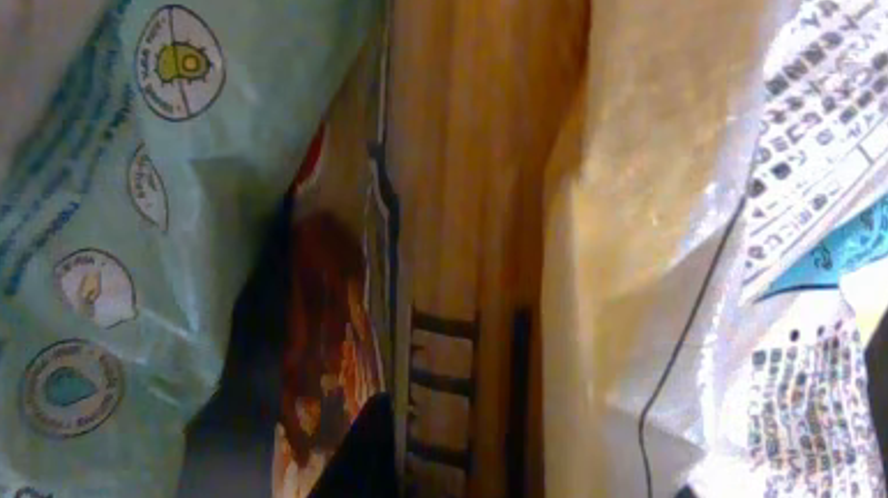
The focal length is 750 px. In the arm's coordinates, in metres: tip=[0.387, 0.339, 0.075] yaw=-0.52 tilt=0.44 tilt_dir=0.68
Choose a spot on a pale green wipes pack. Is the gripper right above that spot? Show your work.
Pale green wipes pack: at (114, 238)
Spot straight below the gripper: (501, 432)
Error right in the image ~ -0.050 m
Error up in the image ~ 0.023 m
Image right, in the arm's axes = (cos(yaw), sin(yaw)) = (cos(-0.52), sin(-0.52)) = (0.868, -0.497)
Image up, in the arm's axes = (-sin(yaw), cos(yaw)) = (0.497, 0.868)
Move = error right * image right + error up * image up = -0.050 * (0.868, -0.497) + 0.023 * (0.497, 0.868) = (-0.032, 0.045) m
New position = tip + move = (0.387, 0.339) + (-0.032, 0.045) = (0.355, 0.384) m
Length of the move = sqrt((-0.032)**2 + 0.045**2) = 0.055 m
Lined up (within 0.02 m)? 0.055 >= 0.02, so no
